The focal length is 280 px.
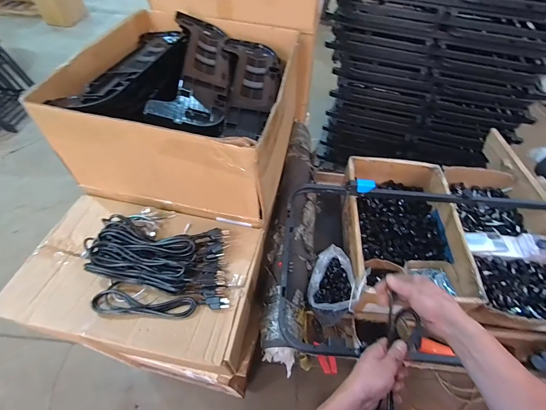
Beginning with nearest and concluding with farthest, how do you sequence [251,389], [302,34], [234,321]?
[234,321] → [302,34] → [251,389]

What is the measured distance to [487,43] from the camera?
1.35 m

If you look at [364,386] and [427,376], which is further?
[427,376]

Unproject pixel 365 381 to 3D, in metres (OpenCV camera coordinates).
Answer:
(0.157, 0.298, 0.467)

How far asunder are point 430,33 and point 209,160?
4.459 feet

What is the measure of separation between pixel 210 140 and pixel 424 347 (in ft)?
2.66

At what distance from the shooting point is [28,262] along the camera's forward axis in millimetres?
702

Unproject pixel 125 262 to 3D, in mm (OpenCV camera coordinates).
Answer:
(-355, 138, 693)

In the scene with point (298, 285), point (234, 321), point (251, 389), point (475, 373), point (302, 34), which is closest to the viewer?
point (475, 373)

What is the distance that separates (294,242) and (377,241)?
0.36m

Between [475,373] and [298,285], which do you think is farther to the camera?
[298,285]

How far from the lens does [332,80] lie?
1.64m

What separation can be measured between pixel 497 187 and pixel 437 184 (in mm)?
319

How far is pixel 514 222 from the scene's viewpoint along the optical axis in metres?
1.03

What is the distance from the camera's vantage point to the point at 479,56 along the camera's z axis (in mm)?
1386

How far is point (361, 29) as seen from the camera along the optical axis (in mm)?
1452

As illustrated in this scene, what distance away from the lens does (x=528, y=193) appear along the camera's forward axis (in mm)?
1039

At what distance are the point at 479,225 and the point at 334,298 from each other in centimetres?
69.4

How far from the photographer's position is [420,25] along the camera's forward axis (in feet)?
4.42

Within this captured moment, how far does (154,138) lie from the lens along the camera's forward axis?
61.9 cm

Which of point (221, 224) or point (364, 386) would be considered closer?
point (364, 386)

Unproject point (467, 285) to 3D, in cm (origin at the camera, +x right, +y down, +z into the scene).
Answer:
(56.7, 23.6, 79.9)

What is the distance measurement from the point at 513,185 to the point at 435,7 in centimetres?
88.1
